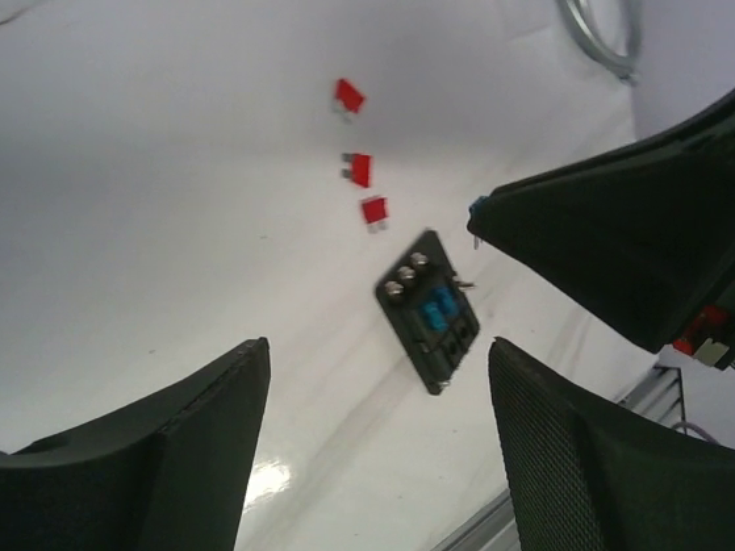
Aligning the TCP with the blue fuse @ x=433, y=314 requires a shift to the right.
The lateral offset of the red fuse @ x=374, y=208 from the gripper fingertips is 0.4 cm to the right.
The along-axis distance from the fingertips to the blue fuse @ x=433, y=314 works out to 9.5 cm.
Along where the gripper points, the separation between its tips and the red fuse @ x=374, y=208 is 14.5 cm.
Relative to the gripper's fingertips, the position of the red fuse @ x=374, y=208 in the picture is higher.
